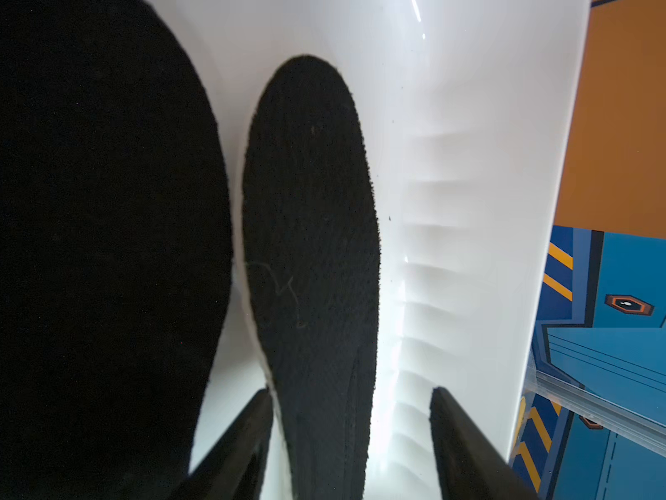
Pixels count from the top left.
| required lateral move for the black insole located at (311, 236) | left |
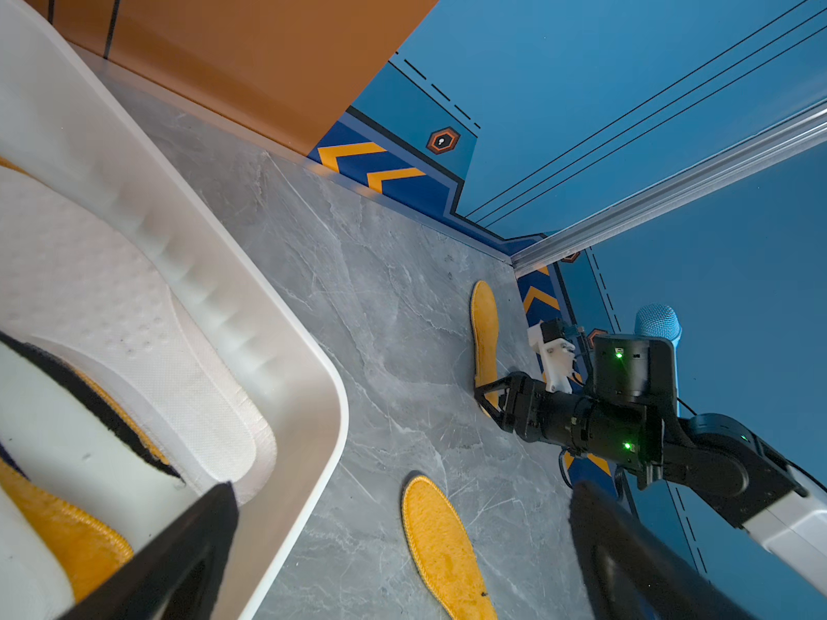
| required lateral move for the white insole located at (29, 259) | left |
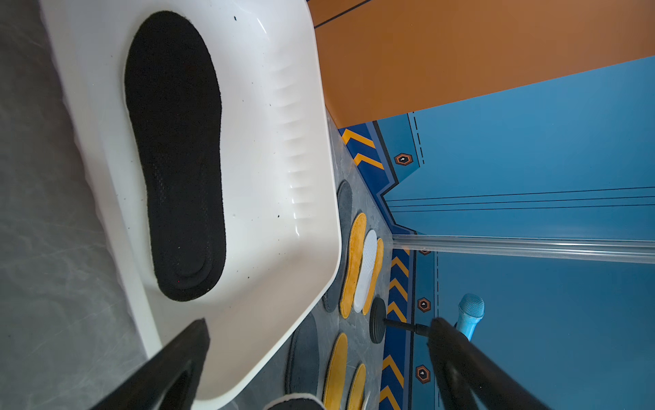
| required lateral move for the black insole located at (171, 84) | left |
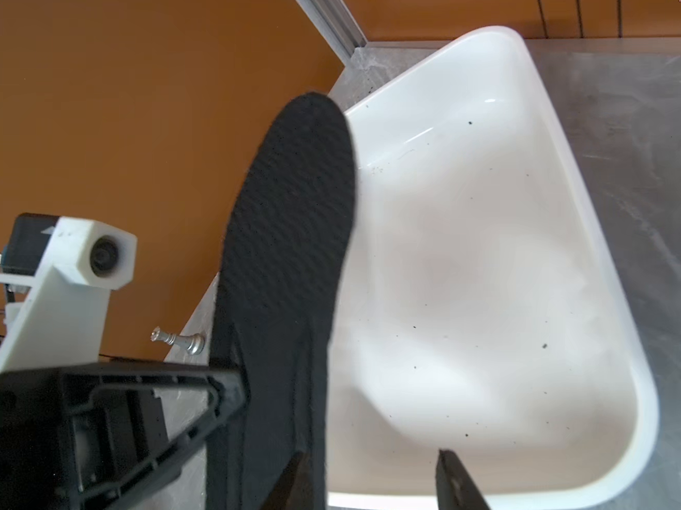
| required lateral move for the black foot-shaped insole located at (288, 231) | left |
